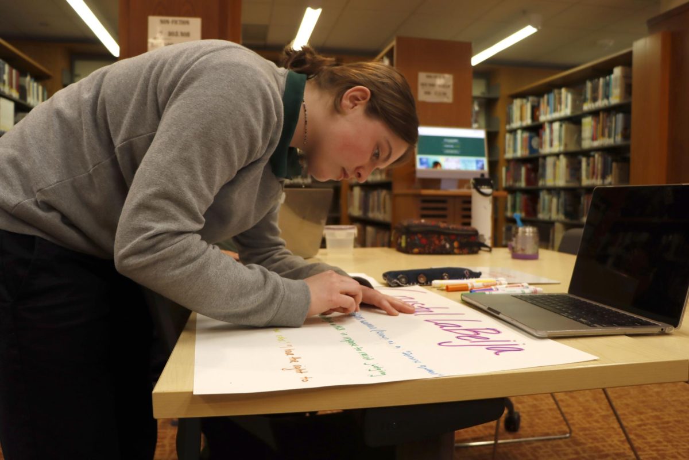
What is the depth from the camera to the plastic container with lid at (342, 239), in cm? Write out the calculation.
Edges: (323, 233), (357, 233)
Actual size across the line of sight ≈ 12.1 cm
Apparent size = 357 − 323 = 34 px
Focal length ≈ 510 px
Depth = focal length × actual size ÷ apparent size = 510 × 12.1 ÷ 34 = 181.5 cm
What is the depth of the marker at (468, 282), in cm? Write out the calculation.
Edges: (431, 285), (506, 281)
Actual size across the line of sight ≈ 16.5 cm
Apparent size = √((506 − 431)² + (285 − 281)²) = 75 px
Depth = focal length × actual size ÷ apparent size = 510 × 16.5 ÷ 75 = 112.2 cm
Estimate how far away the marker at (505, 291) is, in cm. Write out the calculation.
Edges: (469, 291), (542, 290)
Actual size across the line of sight ≈ 14.7 cm
Apparent size = √((542 − 469)² + (291 − 290)²) = 73 px
Depth = focal length × actual size ÷ apparent size = 510 × 14.7 ÷ 73 = 102.7 cm
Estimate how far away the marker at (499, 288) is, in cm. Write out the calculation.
Edges: (470, 290), (537, 290)
Actual size across the line of sight ≈ 13.9 cm
Apparent size = 537 − 470 = 67 px
Depth = focal length × actual size ÷ apparent size = 510 × 13.9 ÷ 67 = 105.8 cm
